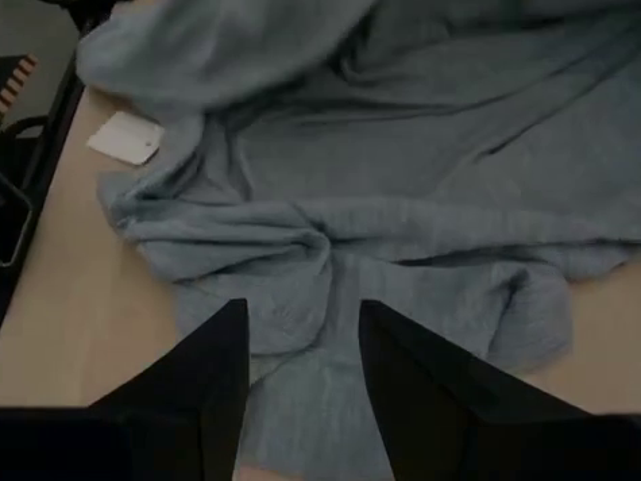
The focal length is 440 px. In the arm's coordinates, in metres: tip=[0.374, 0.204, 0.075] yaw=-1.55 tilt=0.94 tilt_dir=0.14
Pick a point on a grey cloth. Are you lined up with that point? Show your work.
Grey cloth: at (425, 157)
Spot straight below the gripper: (322, 395)
Offset right in the image ≈ 0.066 m
Offset up in the image ≈ 0.122 m
Image right, in the arm's axes = (cos(yaw), sin(yaw)) = (cos(-1.55), sin(-1.55)) = (0.021, -1.000)
Image up, in the arm's axes = (-sin(yaw), cos(yaw)) = (1.000, 0.021)
Move = offset right * image right + offset up * image up = 0.066 * (0.021, -1.000) + 0.122 * (1.000, 0.021) = (0.123, -0.063) m
New position = tip + move = (0.374, 0.204) + (0.123, -0.063) = (0.497, 0.141) m
Distance to move = sqrt(0.123^2 + (-0.063)^2) = 0.138 m
Lined up (within 0.02 m)? 0.138 >= 0.02, so no
